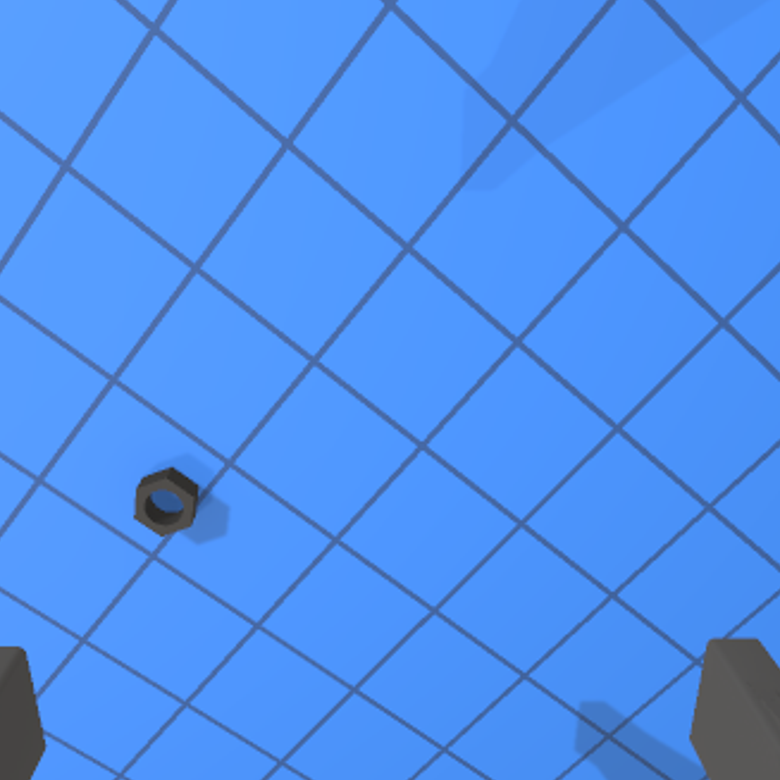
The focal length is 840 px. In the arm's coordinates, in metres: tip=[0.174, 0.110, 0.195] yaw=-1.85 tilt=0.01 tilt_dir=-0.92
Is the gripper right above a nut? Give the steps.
Nut: at (163, 518)
Spot straight below the gripper: (362, 419)
Offset right in the picture ≈ -0.058 m
Offset up in the picture ≈ -0.027 m
Picture right, in the arm's axes = (cos(yaw), sin(yaw)) = (cos(-1.85), sin(-1.85)) = (-0.276, -0.961)
Picture up, in the arm's axes = (-sin(yaw), cos(yaw)) = (0.961, -0.276)
Move = offset right × picture right + offset up × picture up = -0.058 × (-0.276, -0.961) + (-0.027) × (0.961, -0.276) = (-0.010, 0.063) m
New position = tip + move = (0.174, 0.110) + (-0.010, 0.063) = (0.164, 0.173) m
Length of the move = √((-0.010)² + 0.063²) = 0.064 m
Lined up (within 0.02 m)? 0.064 ≥ 0.02, so no
